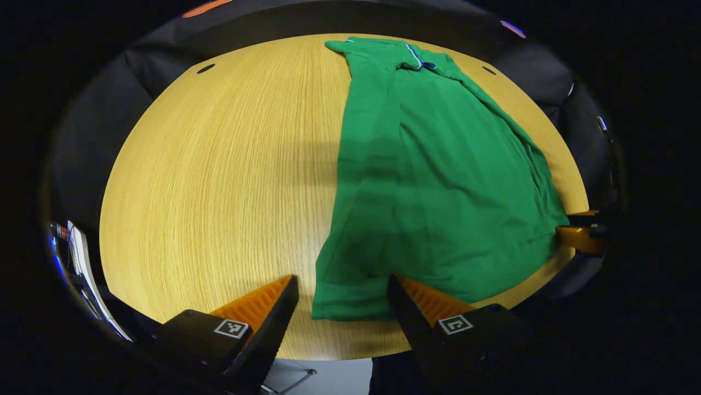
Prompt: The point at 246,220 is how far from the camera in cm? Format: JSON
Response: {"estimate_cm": 15.4}

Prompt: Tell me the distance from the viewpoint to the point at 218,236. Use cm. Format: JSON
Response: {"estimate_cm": 14.7}

